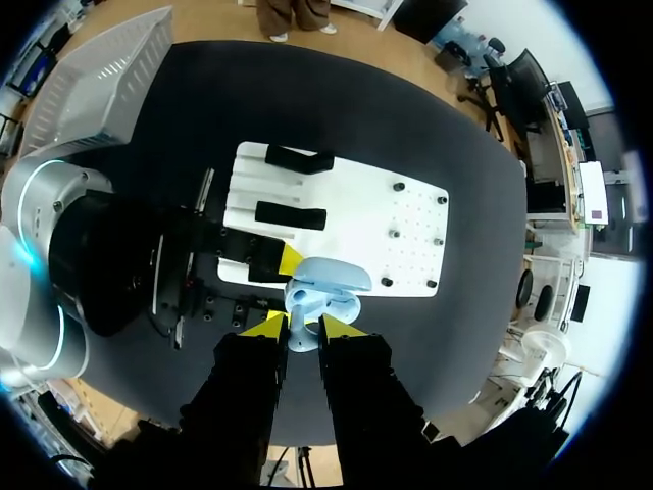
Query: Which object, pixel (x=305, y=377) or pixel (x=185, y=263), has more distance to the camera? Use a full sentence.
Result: Of pixel (x=305, y=377) and pixel (x=185, y=263), the more distant from the viewpoint is pixel (x=305, y=377).
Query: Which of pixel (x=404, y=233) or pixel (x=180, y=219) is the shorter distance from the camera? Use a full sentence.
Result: When pixel (x=404, y=233) and pixel (x=180, y=219) are compared by distance to the camera, the closer is pixel (x=180, y=219).
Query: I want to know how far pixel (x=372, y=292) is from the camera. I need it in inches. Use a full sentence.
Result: Pixel (x=372, y=292) sits 10.1 inches from the camera.
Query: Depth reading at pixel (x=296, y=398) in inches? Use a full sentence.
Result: The scene depth at pixel (x=296, y=398) is 9.9 inches.
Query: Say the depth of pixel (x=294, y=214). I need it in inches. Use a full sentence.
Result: The range from the camera to pixel (x=294, y=214) is 8.5 inches.
